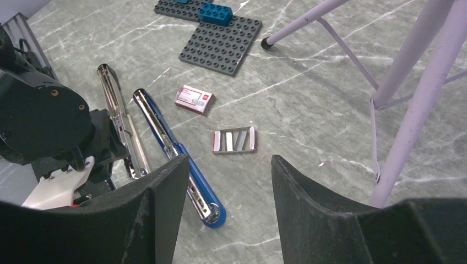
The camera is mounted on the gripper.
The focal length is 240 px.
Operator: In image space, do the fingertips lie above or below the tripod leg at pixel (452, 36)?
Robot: below
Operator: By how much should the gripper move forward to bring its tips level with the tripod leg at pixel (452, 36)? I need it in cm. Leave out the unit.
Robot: 5.6
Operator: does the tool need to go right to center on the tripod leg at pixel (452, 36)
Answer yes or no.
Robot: yes
